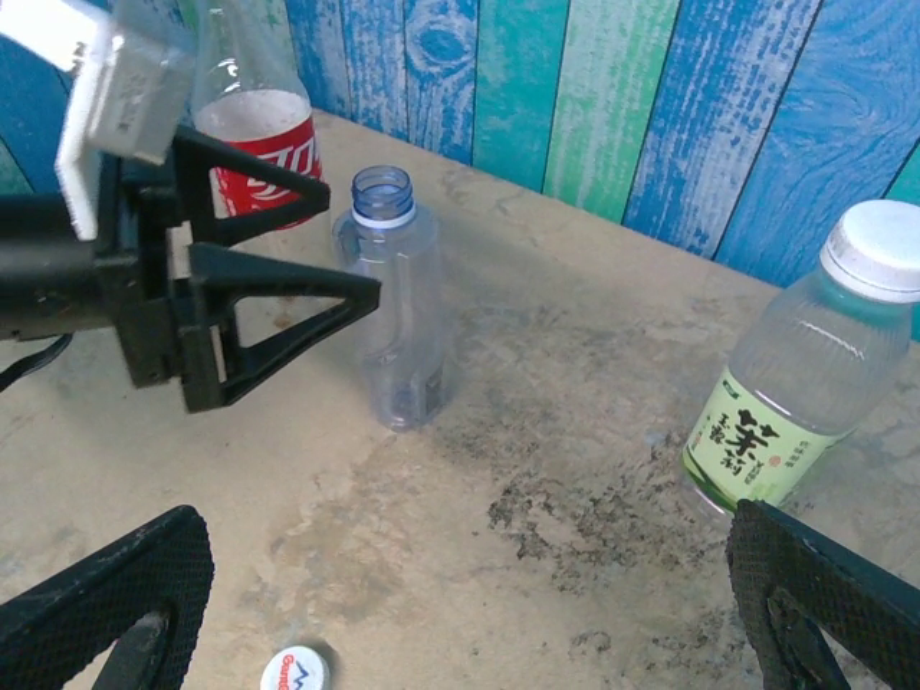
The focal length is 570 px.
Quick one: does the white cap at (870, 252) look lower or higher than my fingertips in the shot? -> higher
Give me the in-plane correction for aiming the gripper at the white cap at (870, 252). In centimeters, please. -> right: 14.7 centimeters, then up: 0.8 centimeters
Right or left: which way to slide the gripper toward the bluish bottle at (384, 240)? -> left
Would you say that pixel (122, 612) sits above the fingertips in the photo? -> no
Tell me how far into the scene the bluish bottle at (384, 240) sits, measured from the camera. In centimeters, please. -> ~27.6 centimeters
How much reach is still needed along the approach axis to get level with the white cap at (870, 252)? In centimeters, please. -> ~12.8 centimeters
